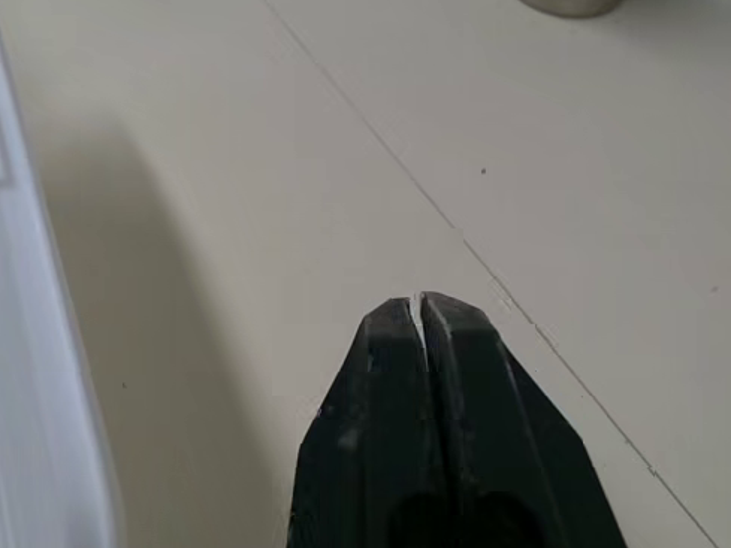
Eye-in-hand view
In terms of distance to the camera, between the spot at [431, 480] and the spot at [368, 54] the larger belongs to the spot at [368, 54].
A string stretched from the spot at [425, 388] to the spot at [431, 480] would measure 1.2 cm.
A string stretched from the spot at [347, 420] to the spot at [266, 315] would measure 16.0 cm.
The spot at [266, 315] lies at roughly 22.3 cm from the camera.
When the spot at [274, 290] and the spot at [401, 121] are compared by camera distance, the farther is the spot at [401, 121].
The straight-line distance between the spot at [274, 290] and the spot at [401, 121] is 11.9 cm.
The photo places the spot at [425, 388] at a depth of 7.1 cm.
